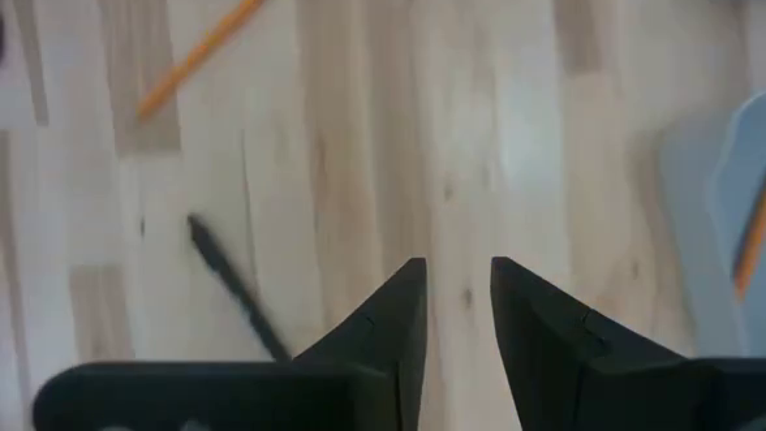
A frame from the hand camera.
Input: How far do I shift left or right to line up with the thin orange wooden pencil near column 239, row 16, in cm? Tell me briefly.
Output: Should be 13.3 cm left.
Input: How far is the thin orange wooden pencil near column 239, row 16 beyond where the jaws currently end, along the gripper axis, in cm? Tell me briefly.
Output: 21.3 cm.
Input: Tell me whether the thin orange wooden pencil near column 239, row 16 is above or below the gripper axis in the wrist view, and how far. Report lengths in cm. Tell me briefly.
Output: Roughly 7.2 cm up.
